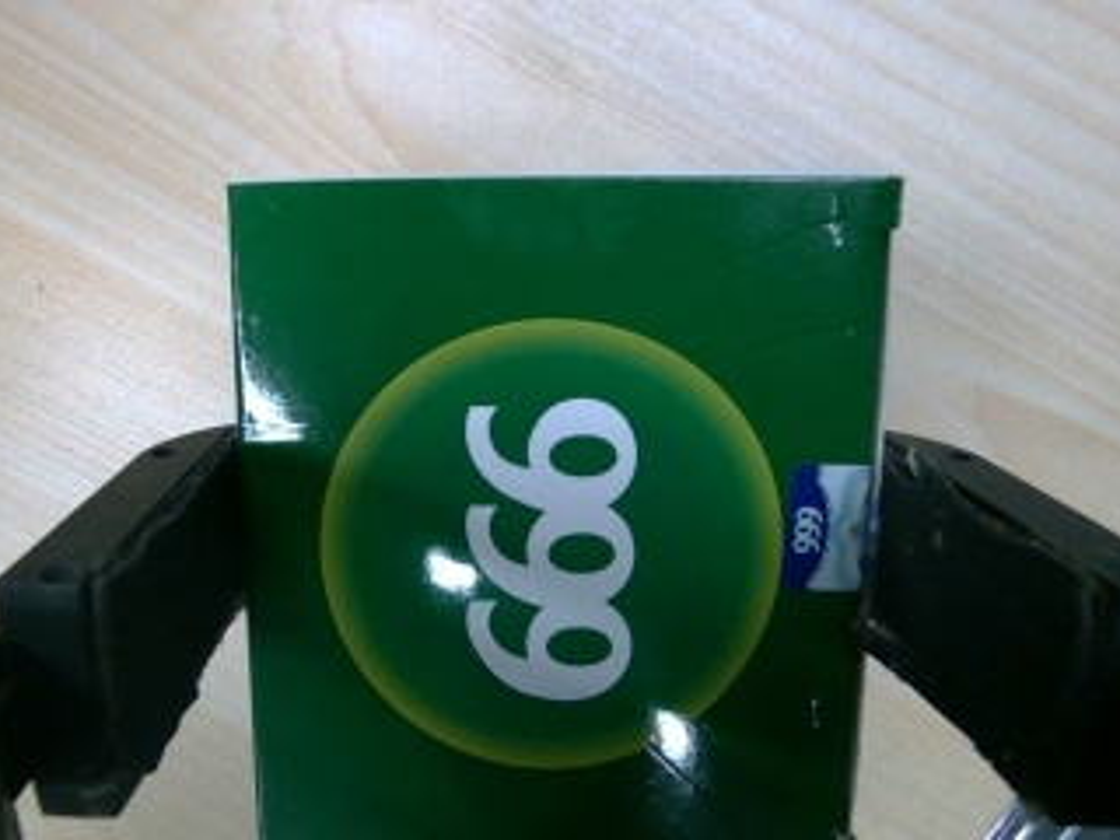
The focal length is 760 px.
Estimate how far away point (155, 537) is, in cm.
7.2
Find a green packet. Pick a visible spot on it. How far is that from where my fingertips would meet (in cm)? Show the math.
Where the fingertips would meet: pixel (537, 478), depth ≈ 11.2 cm
Green packet: pixel (558, 358), depth ≈ 7.8 cm
Forward = object depth − fingertip depth = 7.8 − 11.2 = -3.4 cm
Right of the fingertips ≈ -0.1 cm
Down from the fingertips ≈ -1.5 cm
Total distance = √(forward² + right² + down²) = √((-3.4)² + (-0.1)² + (-1.5)²) = 3.7 cm
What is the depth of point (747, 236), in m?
0.075
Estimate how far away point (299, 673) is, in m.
0.082
